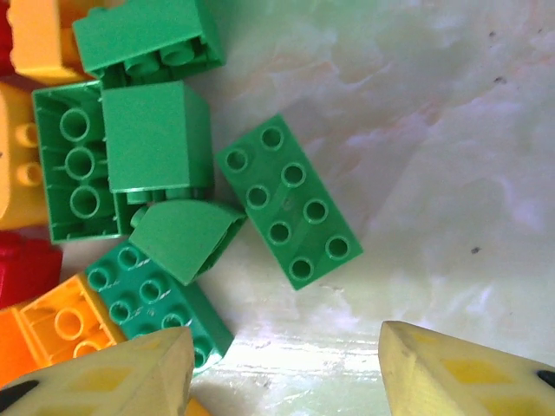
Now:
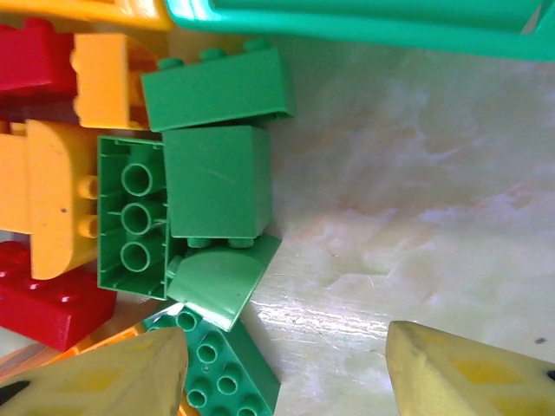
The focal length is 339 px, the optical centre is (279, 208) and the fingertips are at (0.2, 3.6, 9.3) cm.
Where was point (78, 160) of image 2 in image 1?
[14, 109]
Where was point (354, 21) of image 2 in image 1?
out of view
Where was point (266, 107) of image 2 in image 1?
[185, 32]
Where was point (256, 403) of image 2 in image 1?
[204, 346]
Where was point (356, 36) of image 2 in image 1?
out of view
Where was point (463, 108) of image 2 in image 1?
[368, 41]
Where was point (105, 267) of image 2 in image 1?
[56, 221]
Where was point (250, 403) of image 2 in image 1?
[198, 346]
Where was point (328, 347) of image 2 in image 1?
[278, 287]
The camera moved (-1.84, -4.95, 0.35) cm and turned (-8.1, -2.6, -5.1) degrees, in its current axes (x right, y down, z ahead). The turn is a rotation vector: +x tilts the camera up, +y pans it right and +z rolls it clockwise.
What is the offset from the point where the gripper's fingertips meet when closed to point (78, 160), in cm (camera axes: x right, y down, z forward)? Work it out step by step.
In image 1: (14, 109)
Lens distortion: small
Corrected for the turn = (14, 109) rotated by (8.1, 2.6, 5.1) degrees = (36, 35)
Disparity in y = 35 - 160 = -125 px
Pixels from centre = 35 - 208 = -173 px
Depth = (focal length × move down - pixels from centre × move ahead) / disparity = (339 × (-4.95) - (-173) × 0.35) / (-125) = (-1678.05 - (-60.55)) / (-125) = -1617.5 / (-125) = 12.9 cm
Right of the camera = (x - centre x) × depth / focal length = (78 - 279) × 12.9 / 339 = -7.6 cm
Down from the camera = (y - centre y) × depth / focal length = (160 - 208) × 12.9 / 339 = -1.8 cm
Offset = (right, down, depth) - fingertips = (-7.6, -1.8, 12.9) - (0.2, 3.6, 9.3) = (-7.8, -5.4, 3.6) cm
Between the fingers? no
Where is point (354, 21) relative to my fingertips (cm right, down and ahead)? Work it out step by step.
In image 1: out of view, so can't triangulate
Estimated depth ≈ 9.9 cm
Right of the camera = (x - centre x) × depth / focal length = (354 - 279) × 9.9 / 339 = 2.2 cm
Down from the camera = (y - centre y) × depth / focal length = (21 - 208) × 9.9 / 339 = -5.5 cm
Offset = (right, down, depth) - fingertips = (2.2, -5.5, 9.9) - (0.2, 3.6, 9.3) = (2.0, -9.1, 0.6) cm
Between the fingers? no
